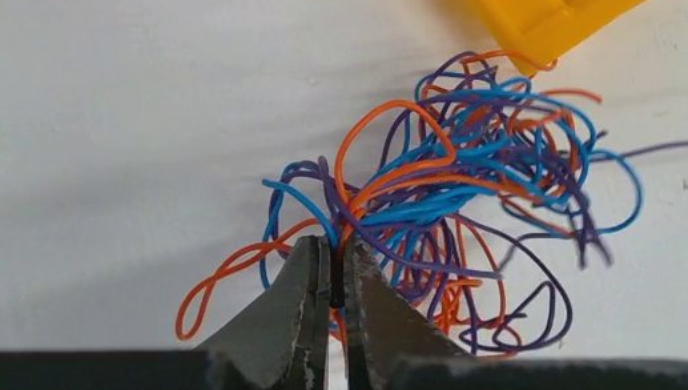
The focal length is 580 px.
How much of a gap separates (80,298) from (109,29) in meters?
0.103

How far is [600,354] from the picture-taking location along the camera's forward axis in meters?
0.257

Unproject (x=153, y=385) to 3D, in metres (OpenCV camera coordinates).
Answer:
(-0.011, 0.011, 0.033)

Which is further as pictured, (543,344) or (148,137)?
(543,344)

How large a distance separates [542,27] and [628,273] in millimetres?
123

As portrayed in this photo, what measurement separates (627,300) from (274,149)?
173 millimetres

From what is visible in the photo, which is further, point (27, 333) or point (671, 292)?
point (671, 292)

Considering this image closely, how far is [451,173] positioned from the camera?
17.4 cm

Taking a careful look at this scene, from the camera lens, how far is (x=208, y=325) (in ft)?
0.721

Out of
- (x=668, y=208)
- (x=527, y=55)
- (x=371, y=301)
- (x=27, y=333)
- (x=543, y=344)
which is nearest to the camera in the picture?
(x=371, y=301)

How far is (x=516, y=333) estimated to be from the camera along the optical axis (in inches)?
9.77

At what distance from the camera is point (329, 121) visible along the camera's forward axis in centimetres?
23.9

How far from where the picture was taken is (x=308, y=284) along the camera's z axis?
0.108 metres

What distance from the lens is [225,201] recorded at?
22.6 centimetres

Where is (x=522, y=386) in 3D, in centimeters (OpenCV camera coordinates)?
(1.0, 1.1, 3.3)

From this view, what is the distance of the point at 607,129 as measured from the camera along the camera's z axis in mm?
271

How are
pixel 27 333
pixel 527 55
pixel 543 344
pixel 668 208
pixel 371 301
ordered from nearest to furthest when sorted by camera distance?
1. pixel 371 301
2. pixel 27 333
3. pixel 527 55
4. pixel 543 344
5. pixel 668 208

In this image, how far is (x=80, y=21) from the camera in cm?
21.9

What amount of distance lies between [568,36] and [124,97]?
173mm

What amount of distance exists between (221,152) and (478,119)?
0.100m

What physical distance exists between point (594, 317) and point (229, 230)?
0.541ft

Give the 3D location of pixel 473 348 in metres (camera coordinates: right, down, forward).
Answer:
(0.052, 0.063, 0.238)

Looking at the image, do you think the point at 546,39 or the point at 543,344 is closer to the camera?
the point at 546,39
